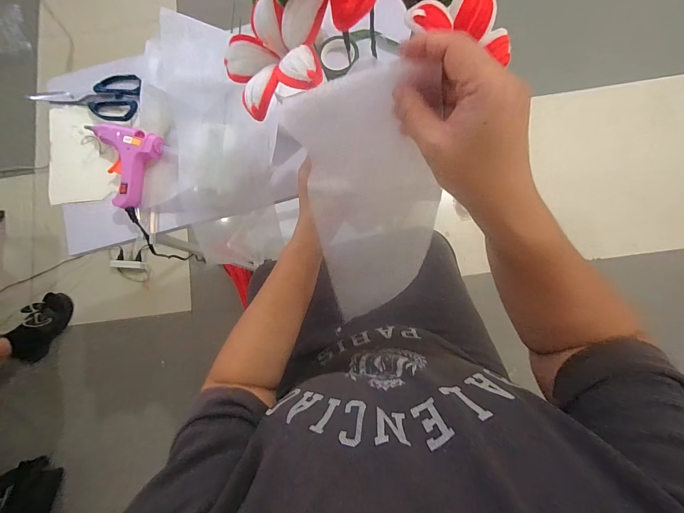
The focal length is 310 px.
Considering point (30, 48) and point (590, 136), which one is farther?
point (30, 48)

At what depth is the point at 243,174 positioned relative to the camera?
16.12 inches

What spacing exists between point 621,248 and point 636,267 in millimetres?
263

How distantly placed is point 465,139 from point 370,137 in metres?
0.118

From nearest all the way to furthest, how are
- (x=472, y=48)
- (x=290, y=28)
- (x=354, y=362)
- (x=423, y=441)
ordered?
(x=472, y=48) < (x=423, y=441) < (x=290, y=28) < (x=354, y=362)

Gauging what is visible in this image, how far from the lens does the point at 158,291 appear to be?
108.5 centimetres

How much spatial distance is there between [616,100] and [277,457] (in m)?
1.348

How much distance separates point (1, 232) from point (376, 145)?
1.537m

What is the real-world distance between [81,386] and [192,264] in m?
0.562

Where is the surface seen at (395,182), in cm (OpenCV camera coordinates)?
(5.4, -7.6, 32.3)

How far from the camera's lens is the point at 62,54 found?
1222 mm

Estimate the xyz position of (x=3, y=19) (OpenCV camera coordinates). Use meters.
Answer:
(-1.338, -0.939, 1.244)

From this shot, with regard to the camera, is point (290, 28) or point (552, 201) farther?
point (552, 201)

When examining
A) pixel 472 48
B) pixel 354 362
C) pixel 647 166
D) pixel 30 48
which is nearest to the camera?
pixel 472 48

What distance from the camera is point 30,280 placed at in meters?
1.132

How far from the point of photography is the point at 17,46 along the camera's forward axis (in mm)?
1269

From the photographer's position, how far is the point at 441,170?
21.2cm

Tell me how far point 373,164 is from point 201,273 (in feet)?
3.155

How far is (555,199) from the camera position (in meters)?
1.164

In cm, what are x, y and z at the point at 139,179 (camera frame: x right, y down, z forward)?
(-27.7, -10.5, 42.9)

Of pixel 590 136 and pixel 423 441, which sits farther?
pixel 590 136

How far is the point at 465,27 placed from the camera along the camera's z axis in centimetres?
25.3

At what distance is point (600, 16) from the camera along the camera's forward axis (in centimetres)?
159.3
